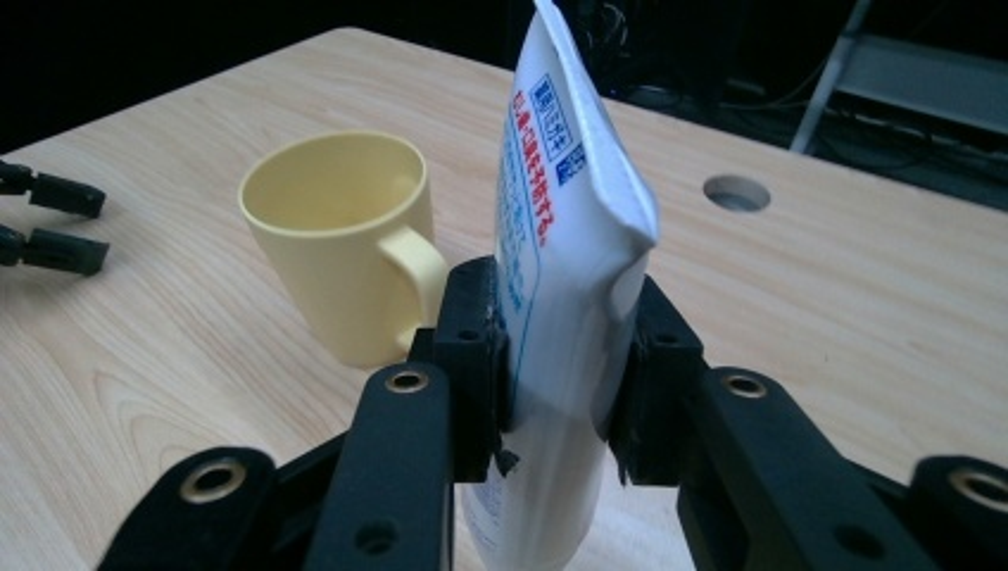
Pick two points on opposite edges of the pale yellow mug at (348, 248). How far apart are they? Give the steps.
Physical span: about 7.6 cm
Endpoints: (287, 286), (429, 199)
Span in pixels = sqrt((429 - 287)^2 + (286 - 199)^2) = 167 px
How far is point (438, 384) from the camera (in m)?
0.072
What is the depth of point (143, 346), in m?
0.298
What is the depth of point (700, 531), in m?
0.069
